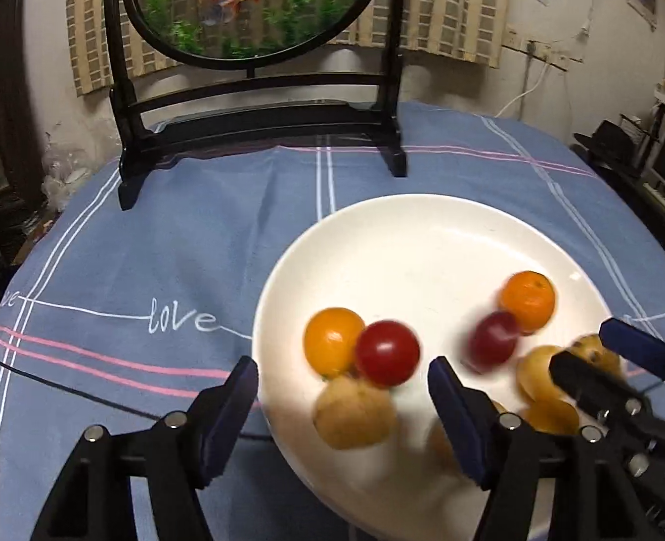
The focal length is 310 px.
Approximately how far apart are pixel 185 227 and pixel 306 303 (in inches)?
6.07

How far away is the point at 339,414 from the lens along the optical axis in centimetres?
12.7

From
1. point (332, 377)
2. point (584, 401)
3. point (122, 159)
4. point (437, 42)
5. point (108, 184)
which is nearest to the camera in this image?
point (584, 401)

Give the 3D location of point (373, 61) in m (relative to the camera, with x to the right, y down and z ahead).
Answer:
(0.126, -0.671, 0.804)

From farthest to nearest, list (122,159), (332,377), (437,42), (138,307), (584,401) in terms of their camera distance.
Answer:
(437,42)
(122,159)
(138,307)
(332,377)
(584,401)

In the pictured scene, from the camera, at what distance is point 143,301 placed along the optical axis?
204 millimetres

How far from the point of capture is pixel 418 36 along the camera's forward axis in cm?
69.3

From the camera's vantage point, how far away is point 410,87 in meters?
0.866

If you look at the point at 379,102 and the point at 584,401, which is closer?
the point at 584,401

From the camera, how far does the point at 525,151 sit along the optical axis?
38.8cm

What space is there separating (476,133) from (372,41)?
1.747ft

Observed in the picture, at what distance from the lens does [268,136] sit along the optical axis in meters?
0.354

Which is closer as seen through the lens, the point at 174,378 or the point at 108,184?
the point at 174,378

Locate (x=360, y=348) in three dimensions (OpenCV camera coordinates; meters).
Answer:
(0.012, 0.035, 0.134)

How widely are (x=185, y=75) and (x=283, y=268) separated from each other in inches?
39.44

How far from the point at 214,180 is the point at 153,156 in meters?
0.125

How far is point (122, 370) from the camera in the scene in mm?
164

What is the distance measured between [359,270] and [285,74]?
26.1cm

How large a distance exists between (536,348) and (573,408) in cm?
4.6

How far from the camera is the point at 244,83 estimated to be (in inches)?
11.83

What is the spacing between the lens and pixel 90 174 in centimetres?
89.0

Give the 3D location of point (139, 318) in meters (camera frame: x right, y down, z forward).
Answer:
(-0.146, 0.035, 0.194)

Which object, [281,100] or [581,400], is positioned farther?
[281,100]
